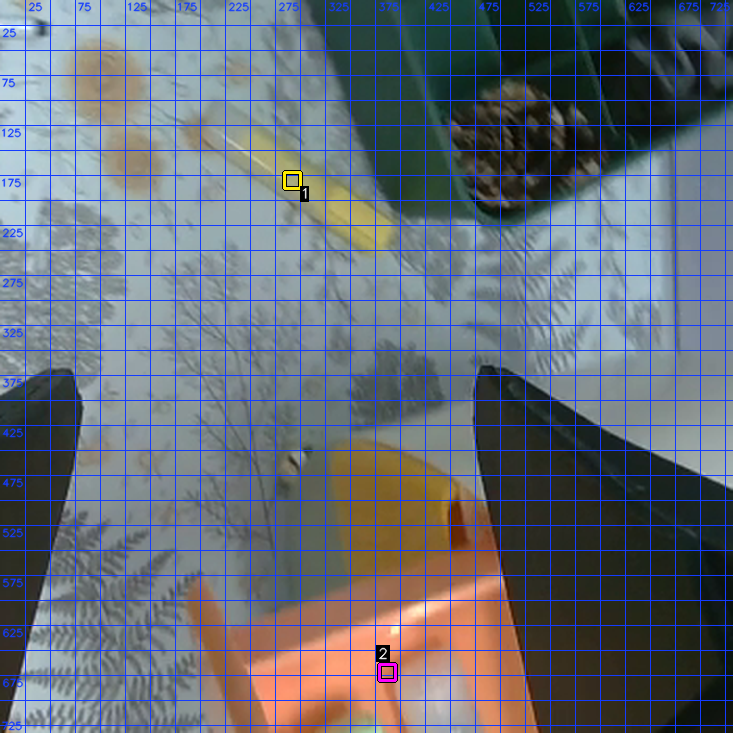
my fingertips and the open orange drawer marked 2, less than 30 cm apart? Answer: Yes.
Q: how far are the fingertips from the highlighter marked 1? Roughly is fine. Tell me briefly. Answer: 29 cm, roughly.
